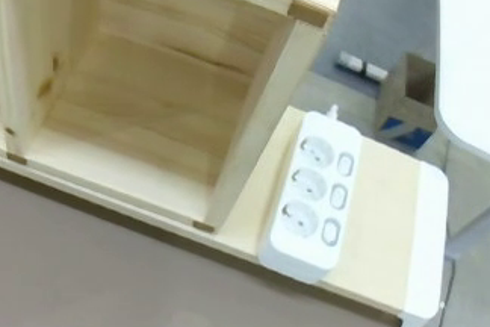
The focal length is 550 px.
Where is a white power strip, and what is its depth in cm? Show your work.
Pixel: (309, 191)
Edge pixels: (281, 186), (348, 209)
Span in pixels = sqrt((348 - 281)^2 + (209 - 186)^2) = 71 px
Actual span ≈ 7.0 cm
Depth = focal length * actual span / span in pixels = 550 * 7.0 / 71 = 54.2 cm
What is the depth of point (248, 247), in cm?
52.1
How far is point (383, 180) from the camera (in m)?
0.604
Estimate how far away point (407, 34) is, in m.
2.262
